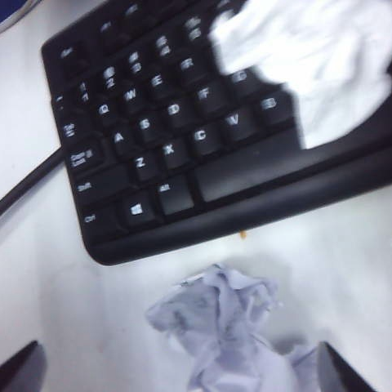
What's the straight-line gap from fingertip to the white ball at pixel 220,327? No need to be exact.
3 inches

